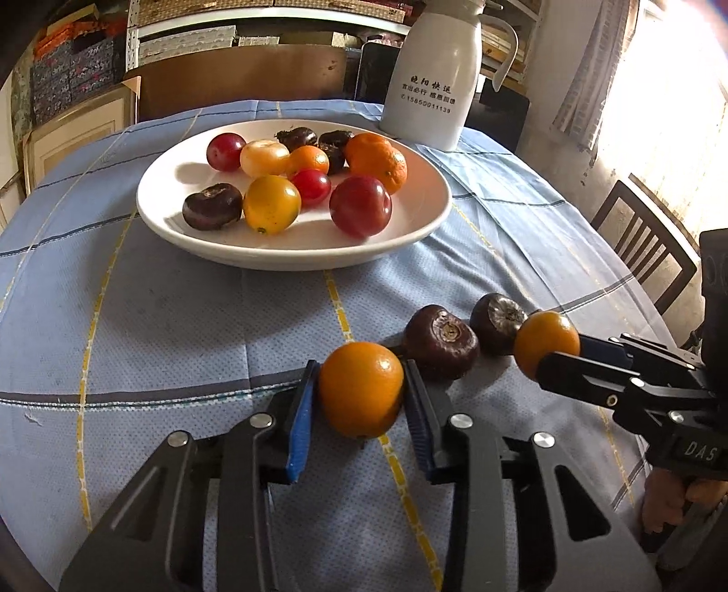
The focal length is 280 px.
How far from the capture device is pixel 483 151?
0.44 meters

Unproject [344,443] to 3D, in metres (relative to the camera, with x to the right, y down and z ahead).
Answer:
(-0.007, 0.062, 0.111)

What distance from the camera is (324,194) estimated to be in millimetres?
191

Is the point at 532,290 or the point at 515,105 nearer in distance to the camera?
the point at 532,290

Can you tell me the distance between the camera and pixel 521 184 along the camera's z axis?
0.37 m

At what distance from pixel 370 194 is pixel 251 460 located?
148 millimetres

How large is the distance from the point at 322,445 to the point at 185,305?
0.349 feet

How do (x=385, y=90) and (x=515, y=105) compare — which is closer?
(x=385, y=90)

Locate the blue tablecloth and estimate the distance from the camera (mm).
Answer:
(182, 327), 129 mm

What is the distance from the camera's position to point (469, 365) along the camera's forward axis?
5.06 inches

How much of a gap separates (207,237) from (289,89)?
41.54 inches

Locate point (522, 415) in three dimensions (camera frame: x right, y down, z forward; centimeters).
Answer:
(9.3, 6.6, 13.1)

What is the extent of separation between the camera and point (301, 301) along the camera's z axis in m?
0.15

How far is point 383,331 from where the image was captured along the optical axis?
0.15m

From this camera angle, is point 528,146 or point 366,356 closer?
point 366,356

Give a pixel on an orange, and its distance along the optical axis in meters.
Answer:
(361,395), 0.096 meters

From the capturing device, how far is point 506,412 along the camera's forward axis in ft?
0.43

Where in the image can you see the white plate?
(409, 227)

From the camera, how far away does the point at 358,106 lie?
1.630 ft

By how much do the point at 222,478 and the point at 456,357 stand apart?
0.363ft

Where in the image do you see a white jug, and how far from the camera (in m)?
[429,87], 0.313 m
